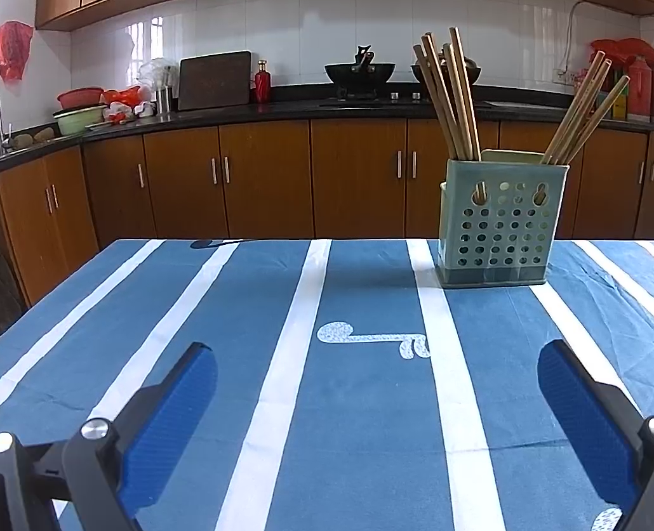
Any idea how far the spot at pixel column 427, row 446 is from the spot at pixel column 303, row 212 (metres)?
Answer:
Estimated: 1.43 meters.
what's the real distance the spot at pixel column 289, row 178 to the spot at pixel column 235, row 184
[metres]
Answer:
Approximately 0.23 meters.
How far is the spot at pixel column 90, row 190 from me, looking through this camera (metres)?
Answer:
Around 1.66 meters.
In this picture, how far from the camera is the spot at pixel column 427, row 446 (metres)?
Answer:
I'd say 0.23 meters.
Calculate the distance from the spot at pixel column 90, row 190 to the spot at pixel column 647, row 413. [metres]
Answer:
roughly 2.09 meters
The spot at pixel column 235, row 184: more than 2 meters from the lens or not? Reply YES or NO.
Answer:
NO
